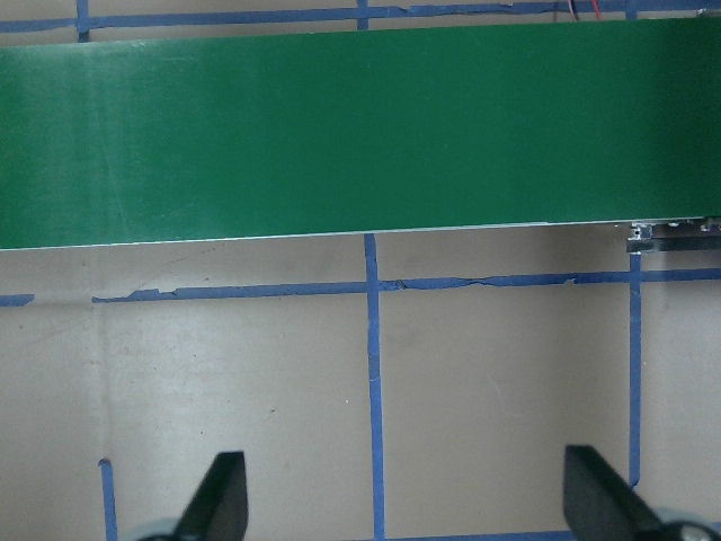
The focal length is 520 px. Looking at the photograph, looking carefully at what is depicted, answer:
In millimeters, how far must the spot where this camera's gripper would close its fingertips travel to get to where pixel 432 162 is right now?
275

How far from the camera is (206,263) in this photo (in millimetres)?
470

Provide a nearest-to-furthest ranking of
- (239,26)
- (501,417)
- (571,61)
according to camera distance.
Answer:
(571,61) → (239,26) → (501,417)

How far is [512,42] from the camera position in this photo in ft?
1.279

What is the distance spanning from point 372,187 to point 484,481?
11.66 inches

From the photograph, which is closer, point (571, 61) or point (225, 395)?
point (571, 61)

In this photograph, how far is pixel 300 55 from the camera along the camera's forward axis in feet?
1.276

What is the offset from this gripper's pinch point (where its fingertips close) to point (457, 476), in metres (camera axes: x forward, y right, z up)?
(0.328, 0.077, -0.134)

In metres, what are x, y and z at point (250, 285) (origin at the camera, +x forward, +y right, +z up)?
(0.472, -0.101, -0.014)

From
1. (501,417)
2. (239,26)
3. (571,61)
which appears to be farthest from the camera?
(501,417)

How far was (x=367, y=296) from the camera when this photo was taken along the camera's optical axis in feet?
1.556

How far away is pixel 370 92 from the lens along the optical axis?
1.283 feet

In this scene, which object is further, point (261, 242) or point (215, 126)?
point (261, 242)

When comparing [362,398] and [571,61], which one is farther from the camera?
[362,398]

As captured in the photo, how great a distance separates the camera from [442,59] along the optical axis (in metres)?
0.390

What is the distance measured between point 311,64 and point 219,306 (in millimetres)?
222

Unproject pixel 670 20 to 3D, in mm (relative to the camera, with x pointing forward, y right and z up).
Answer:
(390, 231, 187)

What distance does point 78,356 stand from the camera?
47.4 cm

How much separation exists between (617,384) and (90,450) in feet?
1.608

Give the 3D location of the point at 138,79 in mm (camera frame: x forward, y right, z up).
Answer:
(389, -167, 142)

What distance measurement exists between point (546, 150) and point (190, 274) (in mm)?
316

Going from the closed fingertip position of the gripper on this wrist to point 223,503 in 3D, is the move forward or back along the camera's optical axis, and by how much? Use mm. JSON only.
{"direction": "back", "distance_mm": 37}

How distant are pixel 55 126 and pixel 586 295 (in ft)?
1.510

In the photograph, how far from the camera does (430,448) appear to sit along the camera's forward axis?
1.594 ft

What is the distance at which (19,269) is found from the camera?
467 mm

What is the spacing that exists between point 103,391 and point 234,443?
12.9 centimetres

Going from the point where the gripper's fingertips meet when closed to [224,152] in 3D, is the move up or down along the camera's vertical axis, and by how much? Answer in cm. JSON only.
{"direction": "up", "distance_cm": 14.6}
